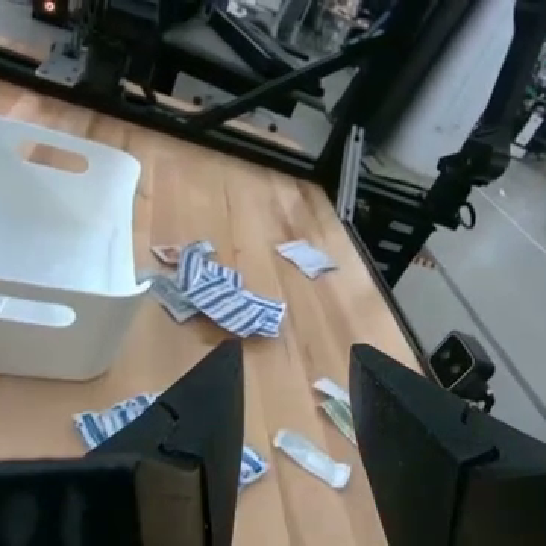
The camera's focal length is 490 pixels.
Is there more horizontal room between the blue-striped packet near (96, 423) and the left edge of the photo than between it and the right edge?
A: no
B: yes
A
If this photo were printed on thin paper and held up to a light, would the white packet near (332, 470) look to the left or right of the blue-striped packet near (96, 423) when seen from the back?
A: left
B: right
A
